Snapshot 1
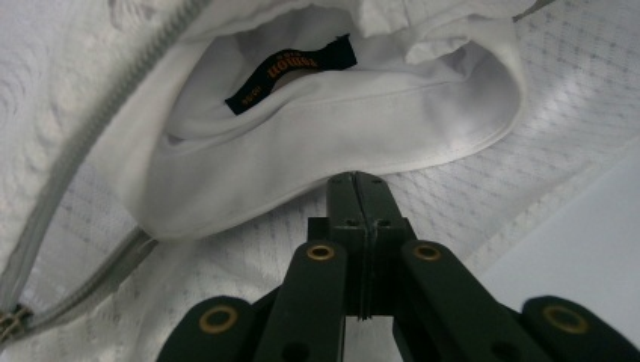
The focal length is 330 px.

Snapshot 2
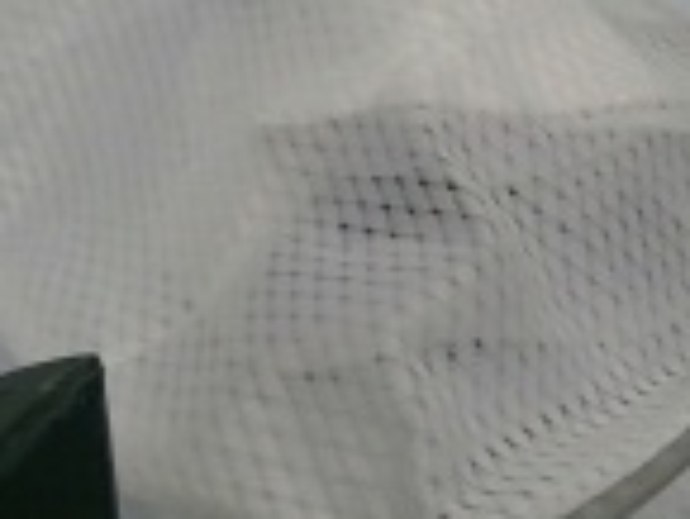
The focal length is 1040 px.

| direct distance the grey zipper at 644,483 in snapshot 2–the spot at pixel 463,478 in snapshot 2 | 35 mm |
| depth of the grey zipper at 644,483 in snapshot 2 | 187 mm |
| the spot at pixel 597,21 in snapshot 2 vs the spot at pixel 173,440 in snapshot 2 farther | the spot at pixel 597,21 in snapshot 2 |
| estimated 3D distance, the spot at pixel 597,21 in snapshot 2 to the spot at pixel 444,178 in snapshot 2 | 79 mm |
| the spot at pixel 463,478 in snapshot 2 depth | 182 mm |
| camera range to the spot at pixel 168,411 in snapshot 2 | 225 mm |
